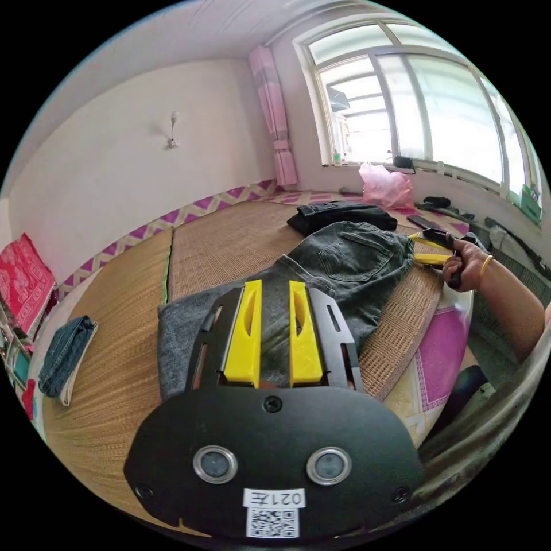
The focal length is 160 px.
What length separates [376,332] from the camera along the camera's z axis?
0.368 metres

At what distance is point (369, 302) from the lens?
41.0 cm

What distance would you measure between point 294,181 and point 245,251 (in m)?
2.193

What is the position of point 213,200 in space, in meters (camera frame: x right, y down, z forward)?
(-1.022, -1.284, 2.313)

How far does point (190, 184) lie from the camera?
199.8 centimetres

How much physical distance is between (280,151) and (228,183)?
3.289 ft

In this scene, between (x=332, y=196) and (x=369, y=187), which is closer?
(x=369, y=187)

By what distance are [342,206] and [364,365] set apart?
98.3 centimetres

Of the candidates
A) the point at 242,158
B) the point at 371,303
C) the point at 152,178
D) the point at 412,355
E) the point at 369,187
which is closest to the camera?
the point at 412,355

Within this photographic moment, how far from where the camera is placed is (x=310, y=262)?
60.4cm

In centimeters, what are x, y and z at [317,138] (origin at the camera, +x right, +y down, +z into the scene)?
(57.7, -200.0, 171.2)

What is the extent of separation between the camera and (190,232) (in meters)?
1.592

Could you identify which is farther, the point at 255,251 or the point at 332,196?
the point at 332,196

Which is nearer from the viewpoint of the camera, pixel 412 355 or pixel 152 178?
pixel 412 355

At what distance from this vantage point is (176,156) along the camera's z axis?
165.7cm

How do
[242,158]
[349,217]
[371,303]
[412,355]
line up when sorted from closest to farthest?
[412,355] → [371,303] → [349,217] → [242,158]

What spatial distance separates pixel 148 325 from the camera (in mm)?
537

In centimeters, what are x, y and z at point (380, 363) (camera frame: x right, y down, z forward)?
(24.1, 19.2, 30.0)

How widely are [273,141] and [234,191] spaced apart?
1085 mm

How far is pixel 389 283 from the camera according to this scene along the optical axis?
0.433 meters

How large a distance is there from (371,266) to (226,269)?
653mm

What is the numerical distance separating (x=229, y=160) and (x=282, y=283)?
2.626 meters

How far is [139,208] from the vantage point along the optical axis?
1.705 m
